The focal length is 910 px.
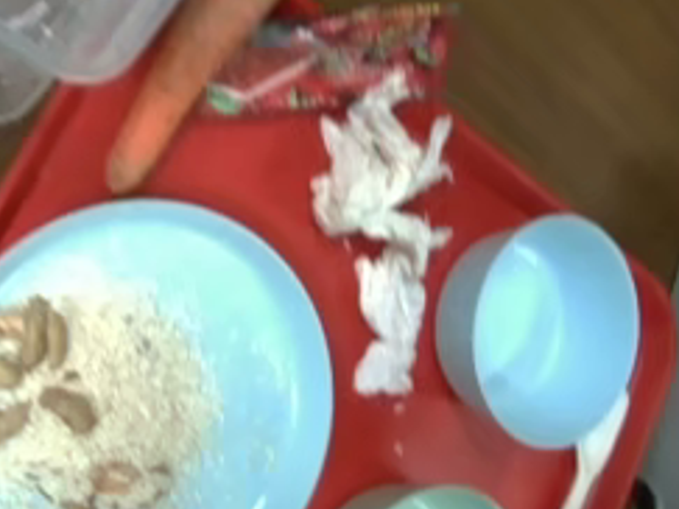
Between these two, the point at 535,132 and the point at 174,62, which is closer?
the point at 174,62

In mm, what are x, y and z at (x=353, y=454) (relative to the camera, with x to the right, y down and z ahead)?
(6, 99, 464)

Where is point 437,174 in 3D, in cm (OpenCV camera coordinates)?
(5.0, -4.2, 47.5)

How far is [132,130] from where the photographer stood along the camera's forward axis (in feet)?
1.238

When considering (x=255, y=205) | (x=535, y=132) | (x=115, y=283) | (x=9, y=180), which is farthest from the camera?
(x=535, y=132)

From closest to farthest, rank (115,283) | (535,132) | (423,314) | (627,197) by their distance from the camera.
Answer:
(115,283) → (423,314) → (535,132) → (627,197)

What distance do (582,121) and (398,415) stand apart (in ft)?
0.696

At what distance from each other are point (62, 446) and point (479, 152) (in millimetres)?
257

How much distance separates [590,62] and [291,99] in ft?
0.721

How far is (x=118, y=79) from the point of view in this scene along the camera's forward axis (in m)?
0.387

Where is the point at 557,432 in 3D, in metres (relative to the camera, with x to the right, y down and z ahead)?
(0.113, 0.092, 0.486)

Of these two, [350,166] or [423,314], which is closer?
[350,166]

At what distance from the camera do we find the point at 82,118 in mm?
380

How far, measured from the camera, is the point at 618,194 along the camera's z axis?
0.569m

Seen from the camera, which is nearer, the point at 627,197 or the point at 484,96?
the point at 484,96

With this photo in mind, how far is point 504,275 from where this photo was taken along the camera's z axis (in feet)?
1.670

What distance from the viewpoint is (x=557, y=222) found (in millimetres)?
479

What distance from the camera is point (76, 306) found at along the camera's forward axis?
37.6 centimetres

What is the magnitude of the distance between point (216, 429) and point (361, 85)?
176 mm

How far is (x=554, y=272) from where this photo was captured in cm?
52.0

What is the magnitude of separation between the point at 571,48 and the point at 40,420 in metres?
0.367

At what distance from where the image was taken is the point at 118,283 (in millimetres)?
386

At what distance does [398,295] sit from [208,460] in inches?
4.85
